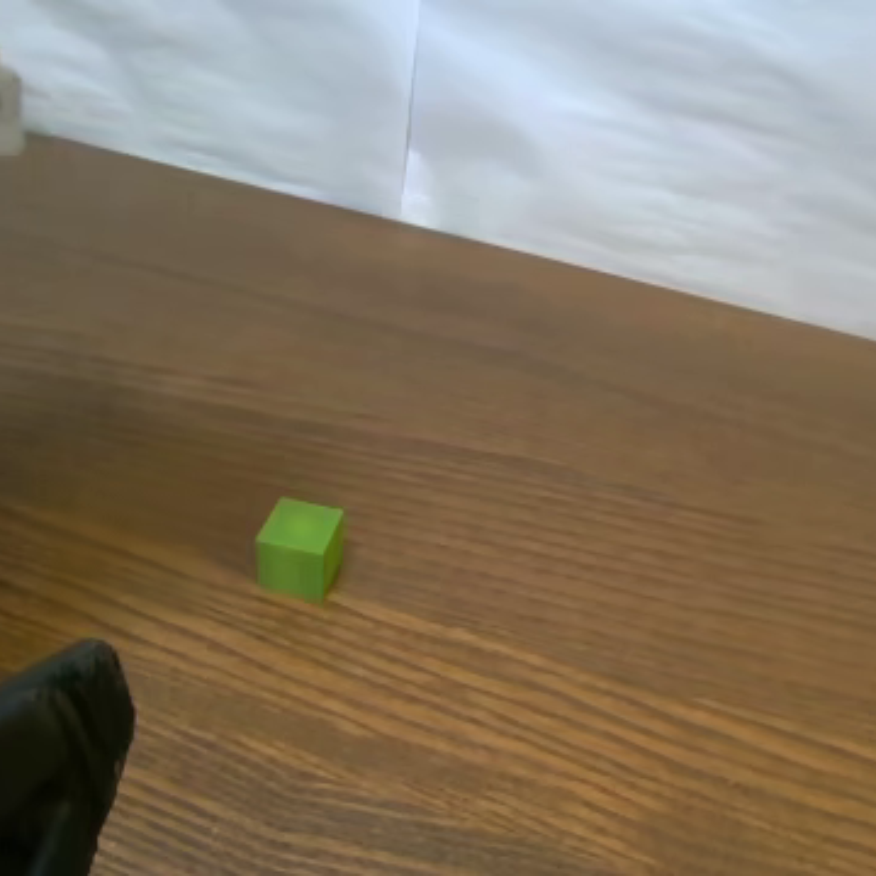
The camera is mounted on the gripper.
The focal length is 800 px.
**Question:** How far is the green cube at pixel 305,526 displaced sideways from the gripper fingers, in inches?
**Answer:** left by 3.4 inches

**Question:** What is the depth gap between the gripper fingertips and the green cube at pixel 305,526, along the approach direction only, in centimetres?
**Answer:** 18.8 centimetres

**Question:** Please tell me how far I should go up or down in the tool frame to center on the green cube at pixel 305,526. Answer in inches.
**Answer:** down by 4.1 inches

